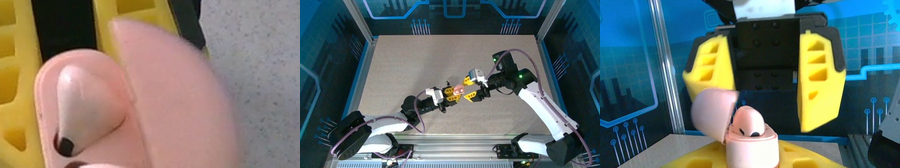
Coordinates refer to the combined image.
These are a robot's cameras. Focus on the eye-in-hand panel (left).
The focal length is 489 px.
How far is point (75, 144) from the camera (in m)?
0.098
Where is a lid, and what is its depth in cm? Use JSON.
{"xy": [179, 141], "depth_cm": 8.6}
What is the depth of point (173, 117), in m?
0.087
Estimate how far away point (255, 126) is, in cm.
45.8
